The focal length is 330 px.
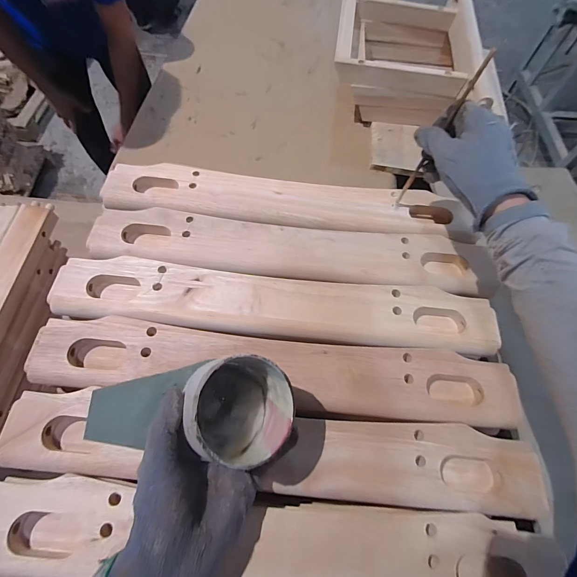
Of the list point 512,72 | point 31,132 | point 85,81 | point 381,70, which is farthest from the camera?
point 512,72

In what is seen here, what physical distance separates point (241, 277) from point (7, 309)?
29.5 centimetres

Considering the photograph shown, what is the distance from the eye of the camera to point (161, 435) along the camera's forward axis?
238 mm

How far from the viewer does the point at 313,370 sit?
0.34 meters

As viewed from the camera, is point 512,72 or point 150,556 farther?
point 512,72

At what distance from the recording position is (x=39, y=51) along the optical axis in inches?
39.42

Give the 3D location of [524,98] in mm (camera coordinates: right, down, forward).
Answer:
(1427, -1151, 2015)

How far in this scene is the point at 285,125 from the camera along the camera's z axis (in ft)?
2.77

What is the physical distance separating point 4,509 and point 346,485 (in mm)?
288

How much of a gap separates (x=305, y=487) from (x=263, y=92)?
91.8cm

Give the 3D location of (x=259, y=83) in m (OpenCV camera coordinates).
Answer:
(-0.079, -0.557, 0.906)

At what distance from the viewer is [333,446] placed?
0.31 metres

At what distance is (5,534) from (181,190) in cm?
37.6

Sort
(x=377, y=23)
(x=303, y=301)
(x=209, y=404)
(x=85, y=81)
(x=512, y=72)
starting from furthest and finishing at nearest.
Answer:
1. (x=512, y=72)
2. (x=85, y=81)
3. (x=377, y=23)
4. (x=303, y=301)
5. (x=209, y=404)

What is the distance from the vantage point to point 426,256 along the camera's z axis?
1.355 ft

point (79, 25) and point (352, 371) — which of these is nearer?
point (352, 371)

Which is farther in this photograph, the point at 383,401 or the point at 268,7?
the point at 268,7

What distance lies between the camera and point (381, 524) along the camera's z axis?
0.29 m

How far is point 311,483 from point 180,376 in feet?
0.50

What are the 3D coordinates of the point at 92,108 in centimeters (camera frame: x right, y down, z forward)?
(-72.3, -66.5, 123.0)

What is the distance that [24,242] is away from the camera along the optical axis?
1.459 feet

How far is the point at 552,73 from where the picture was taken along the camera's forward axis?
1876 mm

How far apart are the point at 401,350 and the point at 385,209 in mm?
187
